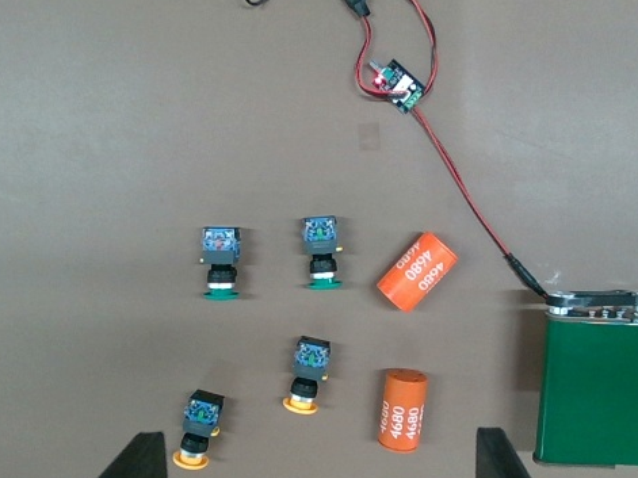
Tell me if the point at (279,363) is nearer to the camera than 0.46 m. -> no
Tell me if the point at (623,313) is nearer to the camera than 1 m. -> yes
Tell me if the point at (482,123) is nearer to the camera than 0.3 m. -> no
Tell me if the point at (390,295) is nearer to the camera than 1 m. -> yes
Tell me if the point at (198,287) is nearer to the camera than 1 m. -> yes
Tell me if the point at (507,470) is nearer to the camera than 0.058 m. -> no
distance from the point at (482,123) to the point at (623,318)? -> 0.250 m
